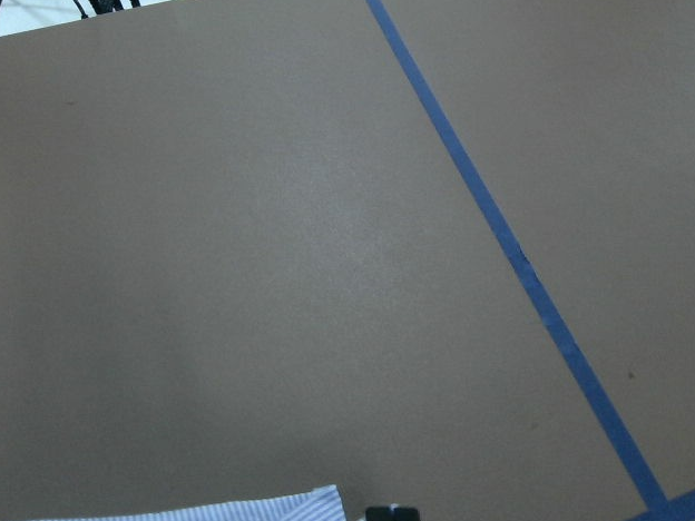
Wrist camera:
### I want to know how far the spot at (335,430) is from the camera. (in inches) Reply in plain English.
The estimated depth of the spot at (335,430) from the camera is 9.1 inches.

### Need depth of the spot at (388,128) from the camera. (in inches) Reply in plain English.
The spot at (388,128) appears at a camera distance of 12.5 inches.

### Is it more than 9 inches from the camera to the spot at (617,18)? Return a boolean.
True

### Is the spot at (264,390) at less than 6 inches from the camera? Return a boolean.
False

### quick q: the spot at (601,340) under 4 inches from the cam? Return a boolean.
False

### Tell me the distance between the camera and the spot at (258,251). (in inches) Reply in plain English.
In this image, the depth of the spot at (258,251) is roughly 10.8 inches.

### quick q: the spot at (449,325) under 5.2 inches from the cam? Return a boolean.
False

